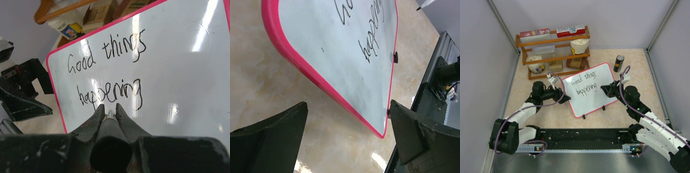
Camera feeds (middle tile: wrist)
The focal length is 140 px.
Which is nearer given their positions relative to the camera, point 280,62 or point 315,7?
point 315,7

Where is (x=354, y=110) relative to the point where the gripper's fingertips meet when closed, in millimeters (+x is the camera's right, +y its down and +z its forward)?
(7, 6, 3)

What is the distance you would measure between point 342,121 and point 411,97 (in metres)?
0.24

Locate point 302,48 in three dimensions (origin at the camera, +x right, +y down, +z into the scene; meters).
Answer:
(-0.026, -0.022, 0.082)

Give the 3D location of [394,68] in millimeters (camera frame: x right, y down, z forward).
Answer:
(134, -51, 390)

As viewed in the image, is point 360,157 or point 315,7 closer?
point 315,7

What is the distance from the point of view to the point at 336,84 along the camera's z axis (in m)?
0.12

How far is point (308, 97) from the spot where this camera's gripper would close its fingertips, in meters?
0.11

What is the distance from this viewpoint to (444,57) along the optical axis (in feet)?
1.86

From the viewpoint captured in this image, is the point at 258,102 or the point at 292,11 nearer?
the point at 292,11

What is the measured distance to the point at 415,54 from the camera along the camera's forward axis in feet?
1.55

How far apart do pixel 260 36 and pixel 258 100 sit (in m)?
0.10

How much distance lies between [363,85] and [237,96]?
172mm

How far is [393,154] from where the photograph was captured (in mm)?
307

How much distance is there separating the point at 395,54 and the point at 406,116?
0.29 metres

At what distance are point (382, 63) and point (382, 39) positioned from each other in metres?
0.04

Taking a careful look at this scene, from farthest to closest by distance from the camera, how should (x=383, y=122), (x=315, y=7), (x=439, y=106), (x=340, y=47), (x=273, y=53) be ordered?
1. (x=439, y=106)
2. (x=383, y=122)
3. (x=273, y=53)
4. (x=340, y=47)
5. (x=315, y=7)

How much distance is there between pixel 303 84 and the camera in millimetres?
240

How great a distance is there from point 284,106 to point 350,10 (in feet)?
0.54

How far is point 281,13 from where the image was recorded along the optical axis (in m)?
0.07

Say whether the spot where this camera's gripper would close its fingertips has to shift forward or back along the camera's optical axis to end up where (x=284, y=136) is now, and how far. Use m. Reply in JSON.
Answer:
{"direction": "back", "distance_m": 0.052}

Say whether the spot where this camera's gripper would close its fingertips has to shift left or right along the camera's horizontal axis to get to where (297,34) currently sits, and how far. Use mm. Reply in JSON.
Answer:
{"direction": "left", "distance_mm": 29}

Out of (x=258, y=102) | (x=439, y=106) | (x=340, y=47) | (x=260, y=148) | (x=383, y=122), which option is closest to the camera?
(x=260, y=148)

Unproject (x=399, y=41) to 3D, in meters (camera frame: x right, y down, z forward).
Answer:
(0.167, -0.144, 0.442)

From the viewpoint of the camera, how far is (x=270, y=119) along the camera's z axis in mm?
96

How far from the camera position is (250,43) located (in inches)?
8.51

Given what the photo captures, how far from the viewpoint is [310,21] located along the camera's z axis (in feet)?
0.29
